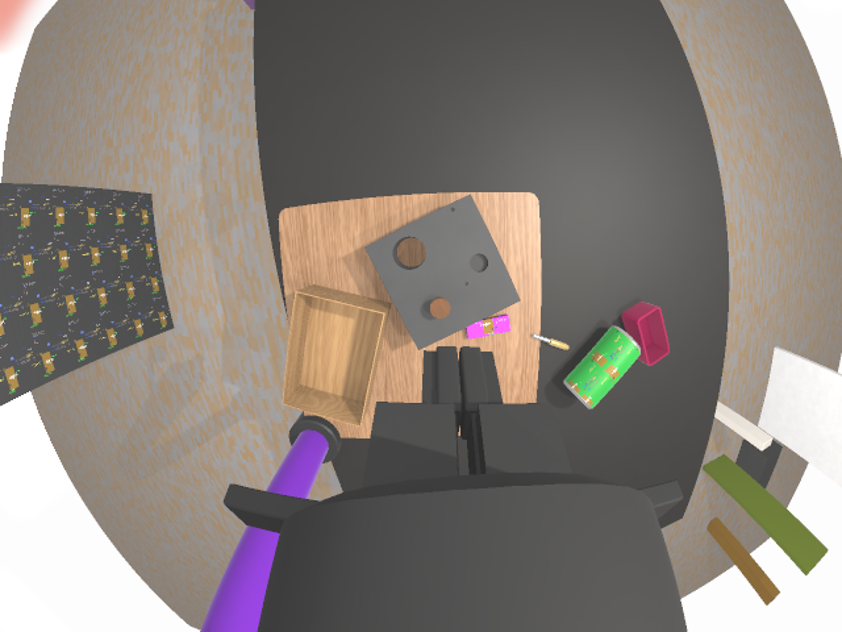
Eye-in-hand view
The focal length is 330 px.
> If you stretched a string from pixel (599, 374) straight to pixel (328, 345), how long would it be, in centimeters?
40.7
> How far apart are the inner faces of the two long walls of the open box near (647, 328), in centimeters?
4.4
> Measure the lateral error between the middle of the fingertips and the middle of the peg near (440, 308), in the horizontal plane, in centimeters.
3.7
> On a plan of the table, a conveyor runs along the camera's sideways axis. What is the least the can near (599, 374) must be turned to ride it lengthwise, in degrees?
49
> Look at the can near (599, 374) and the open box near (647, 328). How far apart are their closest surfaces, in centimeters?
0.7
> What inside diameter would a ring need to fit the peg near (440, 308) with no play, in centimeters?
2.4
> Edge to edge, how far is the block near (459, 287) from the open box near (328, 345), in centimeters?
1.2
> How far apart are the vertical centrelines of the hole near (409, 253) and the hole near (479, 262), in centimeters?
8.7
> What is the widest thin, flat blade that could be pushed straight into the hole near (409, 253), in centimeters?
4.1
